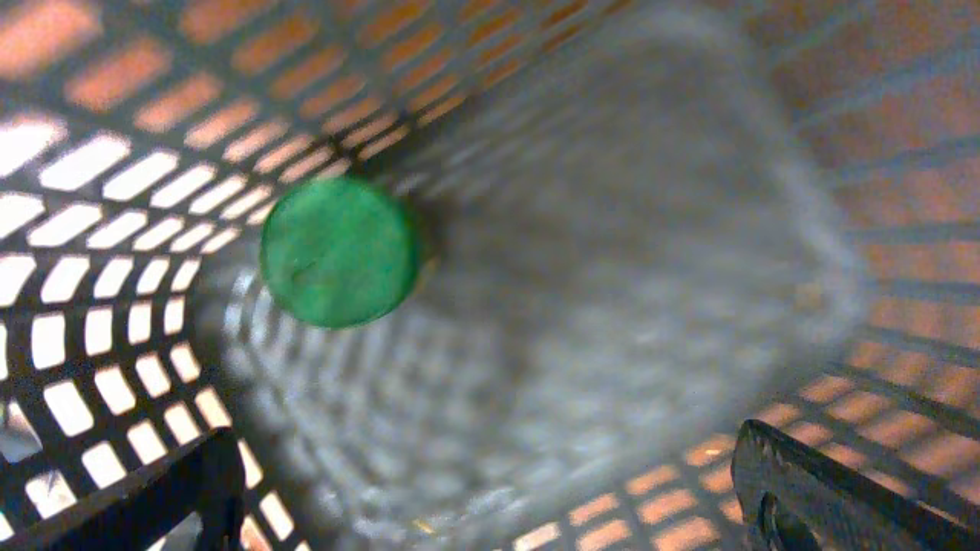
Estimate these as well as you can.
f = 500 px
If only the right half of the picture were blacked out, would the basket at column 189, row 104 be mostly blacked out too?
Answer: no
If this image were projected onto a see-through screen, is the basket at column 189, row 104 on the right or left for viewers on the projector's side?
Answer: left
